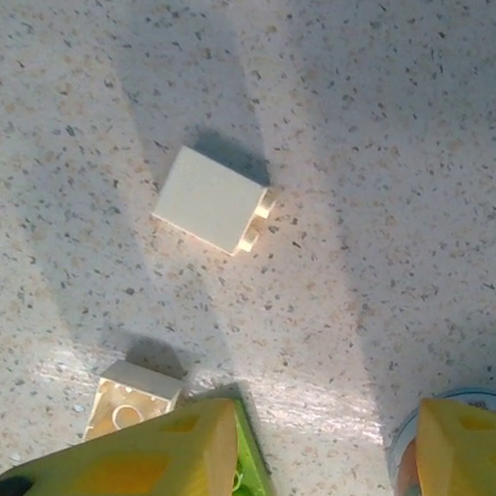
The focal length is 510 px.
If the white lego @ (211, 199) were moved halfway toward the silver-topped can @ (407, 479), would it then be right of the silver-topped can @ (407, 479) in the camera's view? no
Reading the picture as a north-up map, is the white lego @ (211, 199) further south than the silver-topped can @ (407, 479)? no
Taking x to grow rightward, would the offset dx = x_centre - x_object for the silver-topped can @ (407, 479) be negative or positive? negative
